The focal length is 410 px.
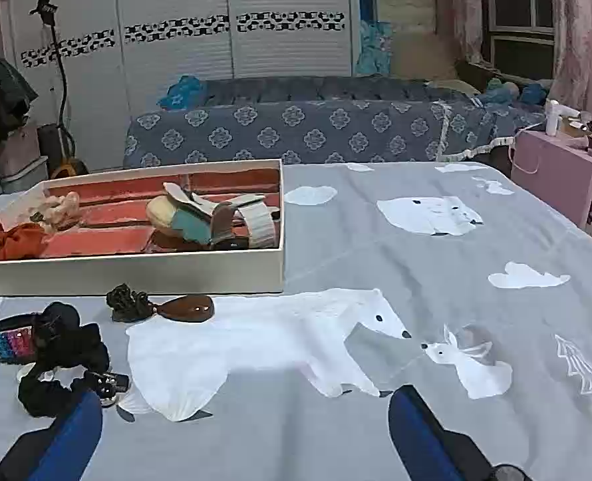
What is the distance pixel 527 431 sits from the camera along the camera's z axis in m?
0.167

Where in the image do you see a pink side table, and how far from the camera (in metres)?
(587, 180), 1.254 metres

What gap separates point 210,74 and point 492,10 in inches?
98.24

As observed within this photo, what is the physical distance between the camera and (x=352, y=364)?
8.64 inches

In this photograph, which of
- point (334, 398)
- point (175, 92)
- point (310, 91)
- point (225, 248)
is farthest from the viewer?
point (310, 91)

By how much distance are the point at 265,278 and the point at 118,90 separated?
3442mm

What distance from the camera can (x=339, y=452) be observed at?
0.167m

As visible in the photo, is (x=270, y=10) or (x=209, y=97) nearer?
(x=209, y=97)

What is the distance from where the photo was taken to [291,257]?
33.4 centimetres

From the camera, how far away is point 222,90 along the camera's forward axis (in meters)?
2.928

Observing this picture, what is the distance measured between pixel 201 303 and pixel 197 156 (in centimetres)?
131.5

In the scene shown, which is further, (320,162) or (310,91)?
(310,91)

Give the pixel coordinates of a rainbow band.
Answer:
[12, 341]

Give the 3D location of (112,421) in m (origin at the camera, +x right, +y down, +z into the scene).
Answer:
(-0.093, 0.092, 0.181)

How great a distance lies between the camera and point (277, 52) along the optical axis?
3.206 meters

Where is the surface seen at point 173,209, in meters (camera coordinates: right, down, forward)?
(-0.105, -0.028, 0.346)

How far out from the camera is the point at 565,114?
1552 millimetres

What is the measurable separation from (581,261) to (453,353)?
0.199m

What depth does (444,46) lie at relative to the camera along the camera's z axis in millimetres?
3305

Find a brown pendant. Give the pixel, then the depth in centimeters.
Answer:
(185, 310), 26.5 centimeters
